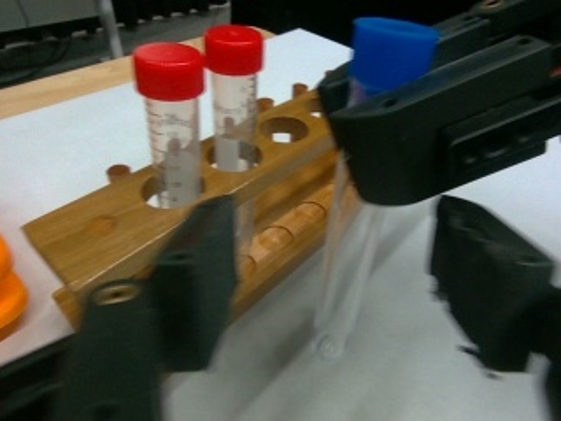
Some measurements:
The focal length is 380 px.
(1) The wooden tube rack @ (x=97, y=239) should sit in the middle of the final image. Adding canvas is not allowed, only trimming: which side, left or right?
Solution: right
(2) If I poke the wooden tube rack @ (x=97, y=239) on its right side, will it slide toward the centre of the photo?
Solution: no
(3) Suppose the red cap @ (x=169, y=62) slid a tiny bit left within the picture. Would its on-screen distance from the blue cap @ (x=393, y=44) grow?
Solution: yes
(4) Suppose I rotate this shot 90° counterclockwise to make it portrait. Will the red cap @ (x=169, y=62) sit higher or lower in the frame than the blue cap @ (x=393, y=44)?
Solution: lower
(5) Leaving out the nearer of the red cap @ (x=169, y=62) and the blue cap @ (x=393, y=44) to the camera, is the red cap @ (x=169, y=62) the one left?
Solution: yes
